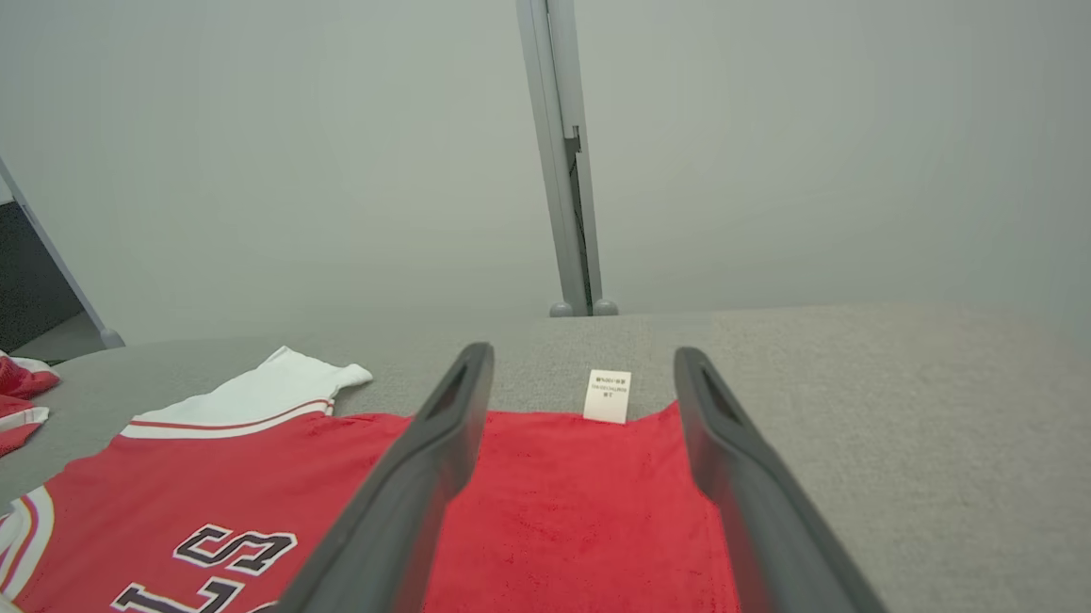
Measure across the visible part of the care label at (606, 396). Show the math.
True size ~ 3.0 cm
Edge pixels: (604, 421), (610, 371)
Size in pixels = sqrt((610 - 604)**2 + (421 - 371)**2) = 50 px
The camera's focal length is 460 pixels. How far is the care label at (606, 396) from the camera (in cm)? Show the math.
Depth = focal length * true size / size in pixels = 460 * 3.0 / 50 = 27.6 cm
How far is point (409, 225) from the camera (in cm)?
70.6
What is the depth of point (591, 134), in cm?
60.9
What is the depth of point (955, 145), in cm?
54.8
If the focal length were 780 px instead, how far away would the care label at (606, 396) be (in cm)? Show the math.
Depth = focal length * true size / size in pixels = 780 * 3.0 / 50 = 46.8 cm
